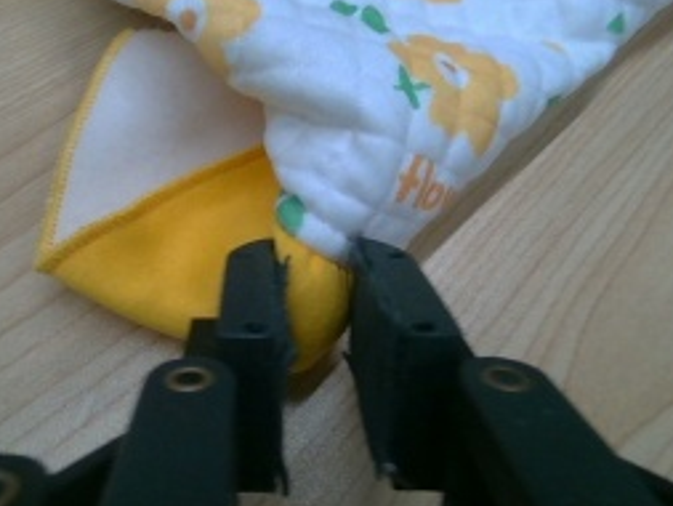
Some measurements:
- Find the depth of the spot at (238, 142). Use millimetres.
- roughly 114 mm
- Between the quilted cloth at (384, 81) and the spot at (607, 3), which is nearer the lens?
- the quilted cloth at (384, 81)
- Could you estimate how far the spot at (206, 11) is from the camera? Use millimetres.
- roughly 93 mm
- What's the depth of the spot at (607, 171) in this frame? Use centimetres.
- roughly 14.9 cm
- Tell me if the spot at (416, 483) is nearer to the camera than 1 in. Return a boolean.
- false
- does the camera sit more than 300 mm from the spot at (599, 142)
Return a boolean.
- false
